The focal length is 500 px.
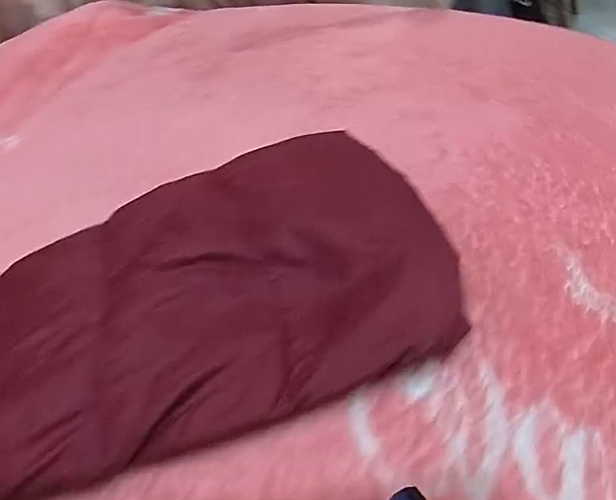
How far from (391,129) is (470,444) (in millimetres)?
153

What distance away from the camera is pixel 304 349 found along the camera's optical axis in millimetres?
139

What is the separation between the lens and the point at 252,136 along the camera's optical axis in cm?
25.3

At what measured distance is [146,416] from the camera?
131mm

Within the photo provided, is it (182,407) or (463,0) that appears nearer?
(182,407)

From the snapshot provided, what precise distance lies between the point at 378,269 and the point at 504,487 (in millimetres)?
73

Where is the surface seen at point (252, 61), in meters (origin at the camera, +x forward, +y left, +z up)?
(0.333, 0.032, 0.134)

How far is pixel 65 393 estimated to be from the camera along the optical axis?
14.3cm

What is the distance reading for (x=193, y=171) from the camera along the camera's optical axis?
0.796 ft

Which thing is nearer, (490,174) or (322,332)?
(322,332)

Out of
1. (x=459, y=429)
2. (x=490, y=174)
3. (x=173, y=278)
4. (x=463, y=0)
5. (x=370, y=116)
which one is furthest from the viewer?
(x=463, y=0)

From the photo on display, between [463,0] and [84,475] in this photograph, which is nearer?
[84,475]

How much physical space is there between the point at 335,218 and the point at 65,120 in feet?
0.941

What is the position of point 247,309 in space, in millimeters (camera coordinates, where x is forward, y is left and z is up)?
(151, 19, -18)

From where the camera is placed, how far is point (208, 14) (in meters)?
0.463

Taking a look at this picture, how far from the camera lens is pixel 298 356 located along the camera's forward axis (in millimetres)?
138

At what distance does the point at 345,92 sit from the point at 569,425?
204 mm

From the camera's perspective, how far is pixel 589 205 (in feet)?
0.557

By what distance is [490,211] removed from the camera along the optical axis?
177 mm

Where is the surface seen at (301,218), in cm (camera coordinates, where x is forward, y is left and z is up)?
(17.6, 0.2, 1.1)

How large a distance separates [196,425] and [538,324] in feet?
0.349

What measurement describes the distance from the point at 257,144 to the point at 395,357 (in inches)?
5.82

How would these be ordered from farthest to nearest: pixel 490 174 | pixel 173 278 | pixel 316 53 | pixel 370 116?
1. pixel 316 53
2. pixel 370 116
3. pixel 490 174
4. pixel 173 278
